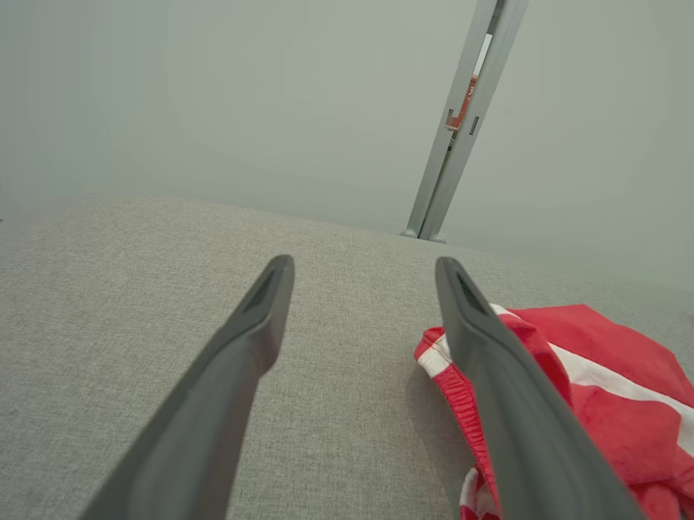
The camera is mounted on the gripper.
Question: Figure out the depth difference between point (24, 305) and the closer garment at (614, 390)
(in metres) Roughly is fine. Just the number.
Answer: 0.04

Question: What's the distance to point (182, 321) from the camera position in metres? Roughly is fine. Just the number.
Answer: 0.27

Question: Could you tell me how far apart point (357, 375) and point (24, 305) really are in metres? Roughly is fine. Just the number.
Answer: 0.25

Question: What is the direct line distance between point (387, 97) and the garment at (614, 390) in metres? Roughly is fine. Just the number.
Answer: 0.58

